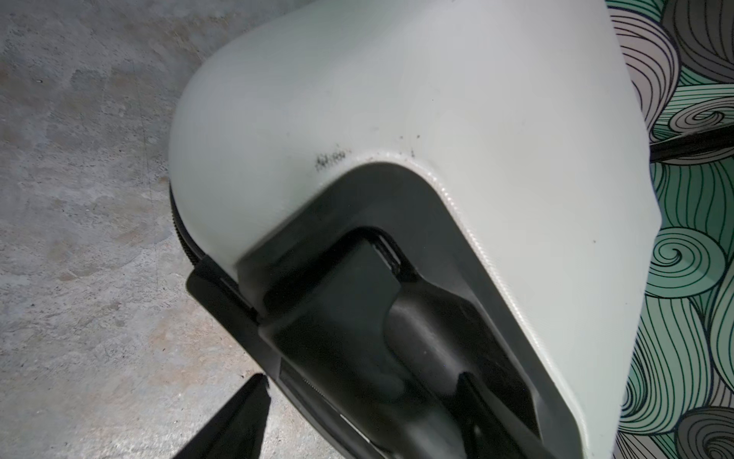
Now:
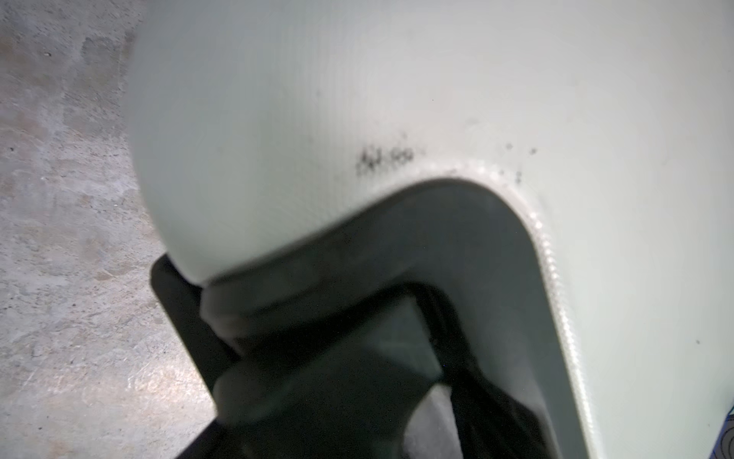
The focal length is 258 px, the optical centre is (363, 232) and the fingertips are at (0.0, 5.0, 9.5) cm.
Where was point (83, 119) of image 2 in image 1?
[65, 134]
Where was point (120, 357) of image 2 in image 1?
[75, 360]
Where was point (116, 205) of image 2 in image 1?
[87, 210]
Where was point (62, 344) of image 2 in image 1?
[15, 346]
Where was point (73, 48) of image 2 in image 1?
[63, 77]
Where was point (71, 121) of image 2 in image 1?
[53, 135]
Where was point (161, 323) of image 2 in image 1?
[122, 325]
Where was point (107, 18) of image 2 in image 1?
[97, 55]
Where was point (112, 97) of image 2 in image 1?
[94, 117]
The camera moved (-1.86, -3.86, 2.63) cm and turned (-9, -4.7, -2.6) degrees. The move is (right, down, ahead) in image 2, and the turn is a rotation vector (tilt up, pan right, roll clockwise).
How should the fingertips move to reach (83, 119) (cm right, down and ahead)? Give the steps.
Same point in image 1: (65, 134)
Lens distortion: small
Without the rotation = (65, 134) rotated by (9, 4.7, 2.6) degrees = (96, 82)
Disparity in y = 82 - 119 = -37 px
Pixels from centre = 82 - 232 = -150 px
Depth = (focal length · move down - pixels from centre · move ahead) / disparity = (258 · (-3.86) - (-150) · 2.63) / (-37) = (-995.88 - (-394.5)) / (-37) = -601.38 / (-37) = 16.3 cm
Right of the camera ≈ -17.8 cm
Down from the camera ≈ -6.8 cm
Offset = (right, down, depth) - fingertips = (-17.8, -6.8, 16.3) - (0.0, 5.0, 9.5) = (-17.8, -11.8, 6.8) cm
Between the fingers? no
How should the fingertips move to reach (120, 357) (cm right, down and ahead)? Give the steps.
Same point in image 1: (75, 360)
Lens distortion: small
Without the rotation = (75, 360) rotated by (9, 4.7, 2.6) degrees = (128, 294)
Disparity in y = 294 - 357 = -63 px
Pixels from centre = 294 - 232 = 62 px
Depth = (focal length · move down - pixels from centre · move ahead) / disparity = (258 · (-3.86) - 62 · 2.63) / (-63) = (-995.88 - 163.06) / (-63) = -1158.94 / (-63) = 18.4 cm
Right of the camera ≈ -17.4 cm
Down from the camera ≈ 8.3 cm
Offset = (right, down, depth) - fingertips = (-17.4, 8.3, 18.4) - (0.0, 5.0, 9.5) = (-17.4, 3.3, 8.9) cm
Between the fingers? no
